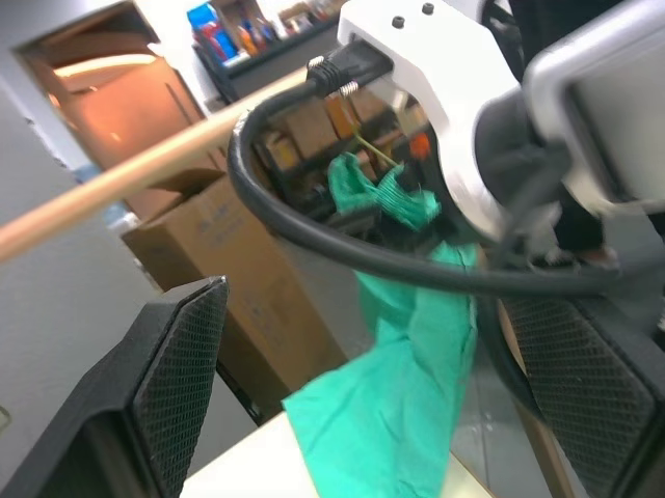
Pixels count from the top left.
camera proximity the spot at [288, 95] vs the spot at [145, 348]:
the spot at [145, 348]
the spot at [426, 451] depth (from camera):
32.2 cm
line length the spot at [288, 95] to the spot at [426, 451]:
29.5 cm
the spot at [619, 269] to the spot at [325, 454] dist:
31.2 cm
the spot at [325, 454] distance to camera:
36.7 cm
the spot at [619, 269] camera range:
13.1 cm
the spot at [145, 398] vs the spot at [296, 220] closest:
the spot at [145, 398]
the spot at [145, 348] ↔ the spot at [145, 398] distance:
0.9 cm
